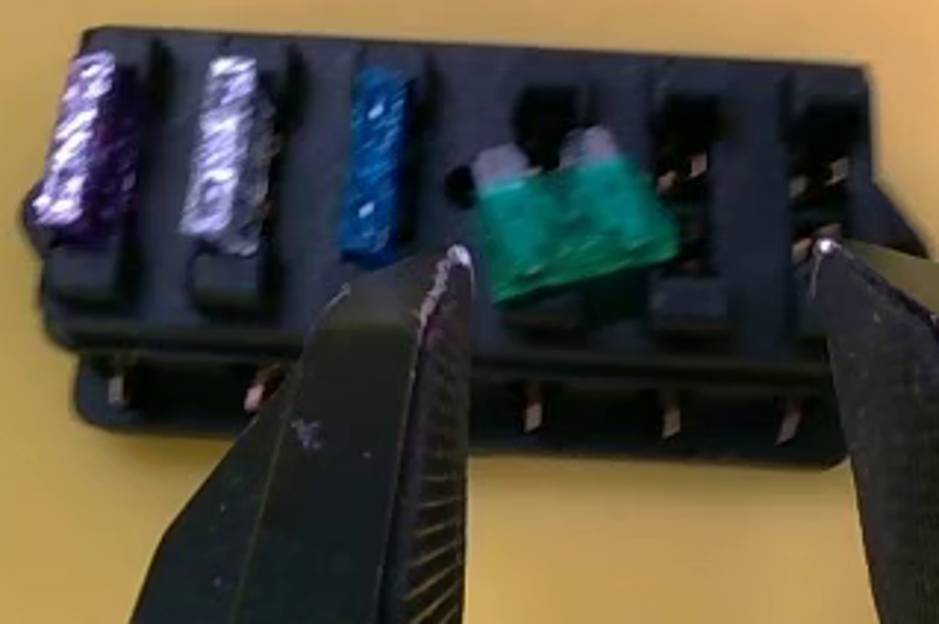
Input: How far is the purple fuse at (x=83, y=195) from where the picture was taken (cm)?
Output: 11.8 cm
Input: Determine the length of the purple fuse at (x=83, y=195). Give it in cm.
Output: 2.0 cm
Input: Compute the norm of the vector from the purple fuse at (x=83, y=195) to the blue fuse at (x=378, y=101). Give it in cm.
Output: 3.1 cm
